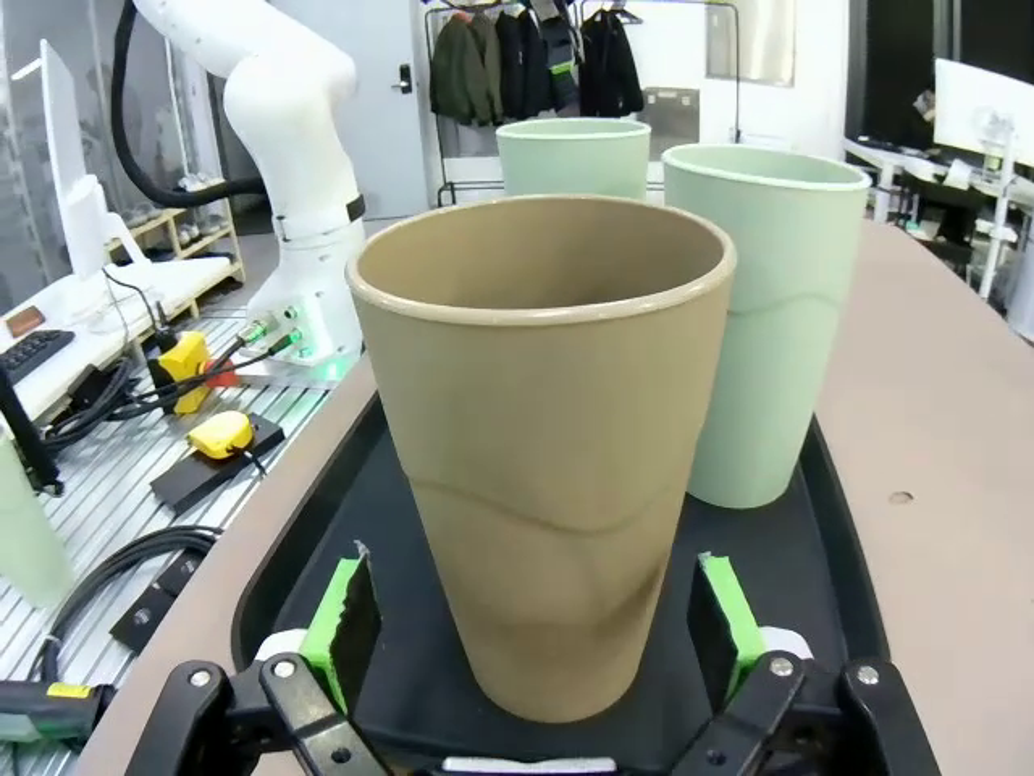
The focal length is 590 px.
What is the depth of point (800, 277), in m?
0.192
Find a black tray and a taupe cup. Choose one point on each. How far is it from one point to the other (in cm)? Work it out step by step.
Black tray: pixel (795, 550), depth ≈ 24.3 cm
Taupe cup: pixel (543, 330), depth ≈ 9.4 cm
Gap across the image ≈ 14.4 cm
Depth gap = 24.3 - 9.4 = 14.9 cm
Total distance = √(gap across the image² + depth gap²) = √(14.4² + 14.9²) = 20.7 cm
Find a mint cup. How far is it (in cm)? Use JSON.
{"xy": [792, 209], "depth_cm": 17.7}
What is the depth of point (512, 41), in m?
3.183
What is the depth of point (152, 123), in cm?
257.8
